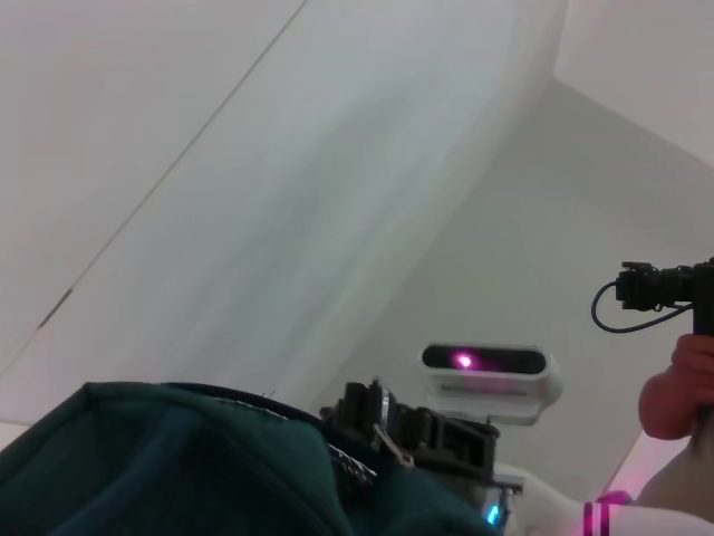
**Question:** The point at (364, 352) further away than the point at (347, 65)?
(A) No
(B) Yes
**Answer:** B

**Question:** What is the distance between the camera and the point at (201, 114)?
(A) 40.9cm
(B) 63.1cm
**Answer:** B

**Question:** So which is further, the point at (646, 246) or the point at (47, 134)?
(A) the point at (47, 134)
(B) the point at (646, 246)
**Answer:** B

**Question:** At what distance from the camera does the point at (165, 28) appear?
(A) 103.2cm
(B) 53.3cm
**Answer:** B

**Question:** What's the camera depth reading for the point at (74, 208)?
(A) 103.2cm
(B) 30.3cm
(C) 190.3cm
(D) 55.9cm
**Answer:** D

**Question:** Can you estimate how far the point at (47, 134) is from the point at (201, 114)?
(A) 16.6cm
(B) 34.5cm
(C) 3.8cm
(D) 8.0cm
**Answer:** A

**Question:** What's the straight distance from the point at (74, 208) over to the point at (364, 352)?
(A) 68.4cm
(B) 313.1cm
(C) 188.6cm
(D) 113.6cm
**Answer:** D

